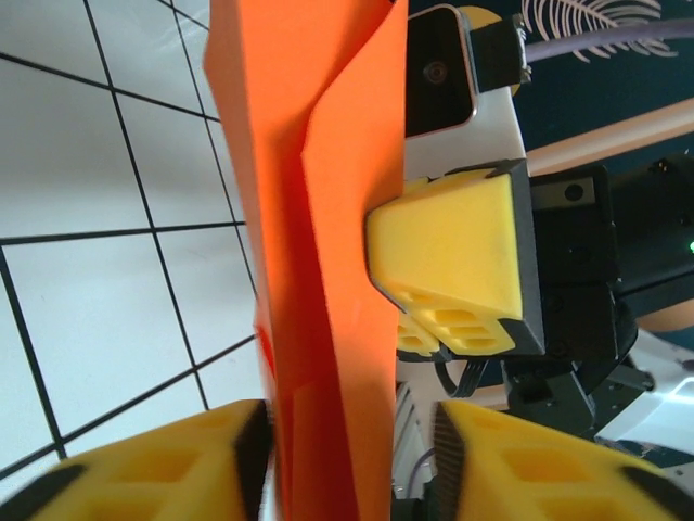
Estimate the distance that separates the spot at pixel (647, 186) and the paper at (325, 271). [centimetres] The distance is about 18.8 centimetres.
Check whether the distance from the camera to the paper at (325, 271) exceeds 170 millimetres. no
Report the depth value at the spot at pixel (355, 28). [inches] 3.0 inches from the camera.
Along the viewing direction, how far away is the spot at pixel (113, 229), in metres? I'd say 0.263 metres.
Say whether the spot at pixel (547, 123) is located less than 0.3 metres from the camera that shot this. no
